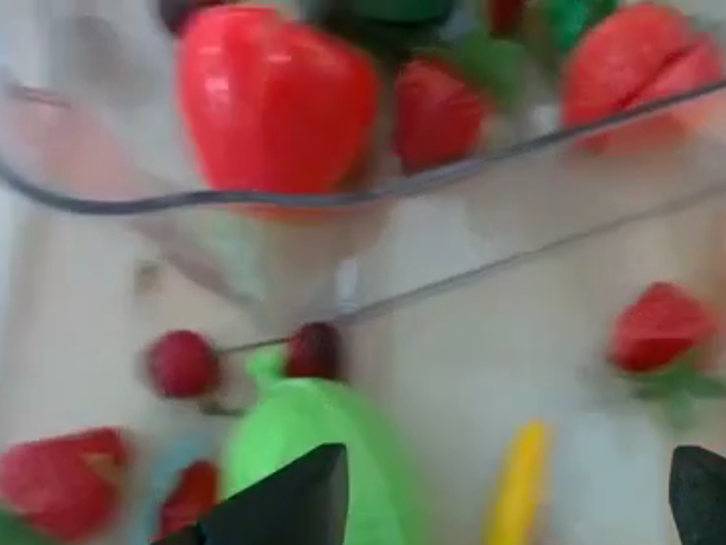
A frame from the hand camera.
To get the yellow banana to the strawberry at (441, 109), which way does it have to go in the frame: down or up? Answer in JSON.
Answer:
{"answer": "up"}
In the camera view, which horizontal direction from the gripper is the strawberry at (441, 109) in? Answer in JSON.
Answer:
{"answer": "left"}
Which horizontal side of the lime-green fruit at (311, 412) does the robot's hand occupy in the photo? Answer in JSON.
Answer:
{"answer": "right"}
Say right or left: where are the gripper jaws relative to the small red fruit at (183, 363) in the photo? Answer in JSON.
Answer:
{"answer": "right"}
